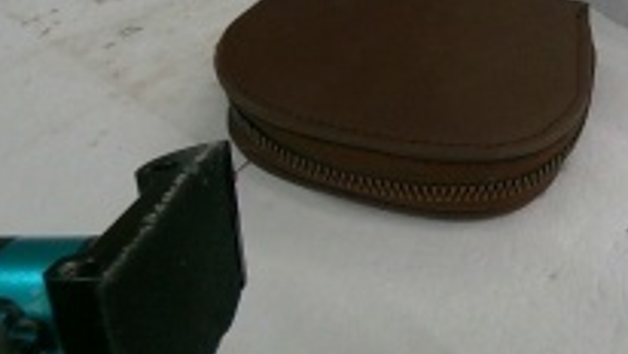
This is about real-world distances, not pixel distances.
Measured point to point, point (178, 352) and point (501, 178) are 99 mm apart.
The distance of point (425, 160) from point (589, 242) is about 50 mm.
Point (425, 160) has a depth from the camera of 162 mm.
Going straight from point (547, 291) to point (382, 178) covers 50 mm.
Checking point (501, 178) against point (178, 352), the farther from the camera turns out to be point (501, 178).
